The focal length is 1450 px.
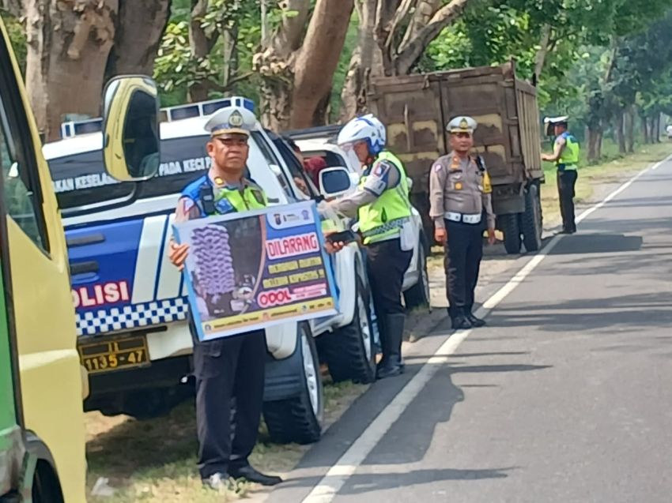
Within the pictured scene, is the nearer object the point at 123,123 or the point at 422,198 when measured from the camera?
the point at 123,123

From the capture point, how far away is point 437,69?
28.0 metres

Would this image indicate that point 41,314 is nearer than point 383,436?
Yes

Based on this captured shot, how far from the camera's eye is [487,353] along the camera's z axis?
36.3 ft

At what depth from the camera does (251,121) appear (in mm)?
7195

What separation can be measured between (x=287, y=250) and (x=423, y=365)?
152 inches

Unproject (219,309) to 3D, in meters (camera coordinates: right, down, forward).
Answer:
(-0.55, 0.27, 6.88)

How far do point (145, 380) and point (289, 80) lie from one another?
33.2ft

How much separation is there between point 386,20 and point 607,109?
171 ft

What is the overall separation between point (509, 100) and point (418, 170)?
5.05 ft

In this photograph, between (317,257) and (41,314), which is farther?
(317,257)

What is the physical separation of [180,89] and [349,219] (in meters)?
7.57

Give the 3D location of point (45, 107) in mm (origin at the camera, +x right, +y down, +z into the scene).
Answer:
(-2036, -1009, 10180)

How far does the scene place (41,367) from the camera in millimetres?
3775

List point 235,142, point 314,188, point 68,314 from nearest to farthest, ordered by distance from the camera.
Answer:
point 68,314 < point 235,142 < point 314,188

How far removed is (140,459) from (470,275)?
16.2 ft

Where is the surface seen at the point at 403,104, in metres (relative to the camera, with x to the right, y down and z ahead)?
(0.90, -1.96, 19.39)

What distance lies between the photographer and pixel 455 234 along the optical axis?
40.2ft

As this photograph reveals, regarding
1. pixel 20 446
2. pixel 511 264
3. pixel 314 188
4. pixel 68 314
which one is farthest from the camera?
pixel 511 264

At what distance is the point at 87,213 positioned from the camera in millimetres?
7633

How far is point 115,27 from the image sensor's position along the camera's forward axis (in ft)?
33.6

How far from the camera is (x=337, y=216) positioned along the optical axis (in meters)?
9.77

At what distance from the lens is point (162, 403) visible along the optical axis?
8.57m
